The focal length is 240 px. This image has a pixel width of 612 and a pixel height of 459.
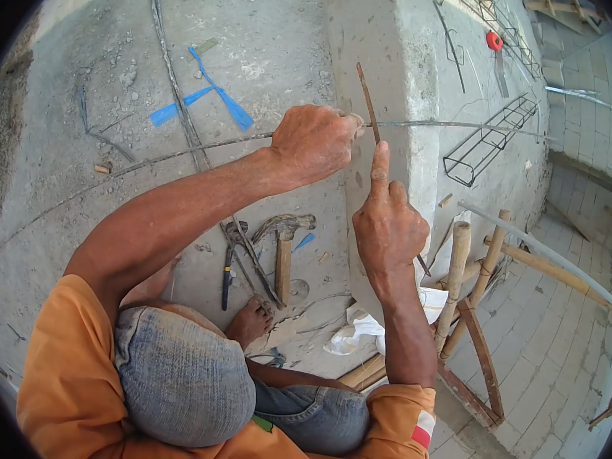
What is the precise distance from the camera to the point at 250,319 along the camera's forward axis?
507mm

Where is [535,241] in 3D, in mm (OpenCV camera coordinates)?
(818, 44, 533)

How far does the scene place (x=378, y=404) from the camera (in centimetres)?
25.2

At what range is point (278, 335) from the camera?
0.609 m

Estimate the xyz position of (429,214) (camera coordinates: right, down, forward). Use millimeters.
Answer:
(208, -26, 358)

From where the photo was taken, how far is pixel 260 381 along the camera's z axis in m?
0.303

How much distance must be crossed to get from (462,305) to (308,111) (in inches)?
48.57

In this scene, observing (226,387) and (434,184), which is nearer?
(226,387)

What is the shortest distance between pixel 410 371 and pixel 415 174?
27.9 centimetres

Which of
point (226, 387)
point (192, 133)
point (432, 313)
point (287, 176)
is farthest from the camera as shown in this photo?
point (432, 313)

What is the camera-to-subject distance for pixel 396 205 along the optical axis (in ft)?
0.750

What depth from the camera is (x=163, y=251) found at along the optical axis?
0.607ft

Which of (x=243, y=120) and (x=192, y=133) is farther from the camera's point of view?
(x=243, y=120)

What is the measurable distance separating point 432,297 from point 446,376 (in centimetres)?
53.4

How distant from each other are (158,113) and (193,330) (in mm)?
345

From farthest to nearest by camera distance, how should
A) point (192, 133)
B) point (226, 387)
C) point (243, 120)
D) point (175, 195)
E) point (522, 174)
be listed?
point (522, 174)
point (243, 120)
point (192, 133)
point (175, 195)
point (226, 387)

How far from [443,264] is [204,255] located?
871 mm

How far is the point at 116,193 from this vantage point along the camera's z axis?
31.3cm

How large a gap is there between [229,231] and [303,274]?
21.9 cm

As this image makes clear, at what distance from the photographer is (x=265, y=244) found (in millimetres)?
481

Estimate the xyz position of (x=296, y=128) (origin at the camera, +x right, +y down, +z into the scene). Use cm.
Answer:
(-1.0, -10.1, 22.0)

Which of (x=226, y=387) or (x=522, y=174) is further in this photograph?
(x=522, y=174)

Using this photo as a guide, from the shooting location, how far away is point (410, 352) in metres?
0.249
